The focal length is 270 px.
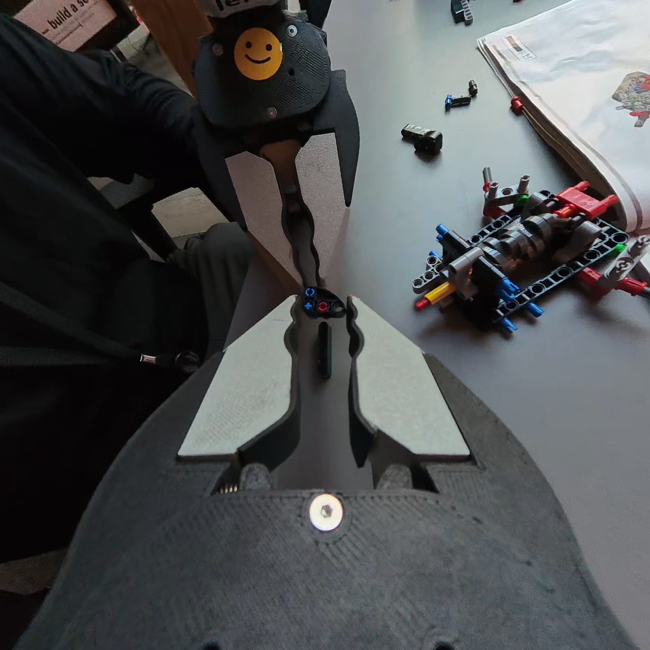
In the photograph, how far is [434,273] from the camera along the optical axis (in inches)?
6.70

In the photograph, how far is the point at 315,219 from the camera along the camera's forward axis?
155 millimetres

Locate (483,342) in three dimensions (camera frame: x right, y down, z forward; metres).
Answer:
(0.092, 0.010, 0.158)

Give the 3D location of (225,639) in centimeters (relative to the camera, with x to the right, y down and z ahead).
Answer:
(-1.3, 4.3, 3.7)

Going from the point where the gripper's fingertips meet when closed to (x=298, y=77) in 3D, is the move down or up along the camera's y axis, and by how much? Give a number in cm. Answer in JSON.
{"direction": "up", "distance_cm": 11.8}

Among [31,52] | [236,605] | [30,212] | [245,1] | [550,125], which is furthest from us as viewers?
[31,52]

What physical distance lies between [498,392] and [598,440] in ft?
0.14

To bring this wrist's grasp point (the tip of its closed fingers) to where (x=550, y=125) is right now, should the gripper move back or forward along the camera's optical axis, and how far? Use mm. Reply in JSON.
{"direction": "forward", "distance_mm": 40}

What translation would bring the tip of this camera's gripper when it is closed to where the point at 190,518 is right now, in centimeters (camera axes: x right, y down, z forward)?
(-2.4, 4.9, -10.4)

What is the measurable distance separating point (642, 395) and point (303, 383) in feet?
0.56

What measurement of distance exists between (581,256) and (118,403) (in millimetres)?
380

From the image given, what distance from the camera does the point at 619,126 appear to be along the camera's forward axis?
17.2 cm

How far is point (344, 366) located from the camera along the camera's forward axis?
0.18 m

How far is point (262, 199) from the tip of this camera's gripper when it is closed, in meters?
0.07

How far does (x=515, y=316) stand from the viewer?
0.16 metres

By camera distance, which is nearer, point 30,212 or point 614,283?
point 614,283

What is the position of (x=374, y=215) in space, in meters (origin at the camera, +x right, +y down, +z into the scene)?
(0.042, -0.091, 0.227)

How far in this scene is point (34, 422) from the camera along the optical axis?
0.21 m

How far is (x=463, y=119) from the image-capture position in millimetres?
238

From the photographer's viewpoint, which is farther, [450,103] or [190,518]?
[450,103]

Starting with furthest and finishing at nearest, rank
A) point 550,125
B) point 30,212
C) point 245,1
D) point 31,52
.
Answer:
point 31,52 > point 30,212 > point 550,125 > point 245,1

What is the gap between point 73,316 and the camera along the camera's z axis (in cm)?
24.2

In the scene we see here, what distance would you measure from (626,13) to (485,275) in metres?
0.29

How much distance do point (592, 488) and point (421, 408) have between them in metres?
0.11

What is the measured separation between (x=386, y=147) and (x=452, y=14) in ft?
0.68

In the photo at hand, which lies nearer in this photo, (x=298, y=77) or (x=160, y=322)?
(x=298, y=77)

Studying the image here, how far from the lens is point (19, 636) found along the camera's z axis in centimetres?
19.6
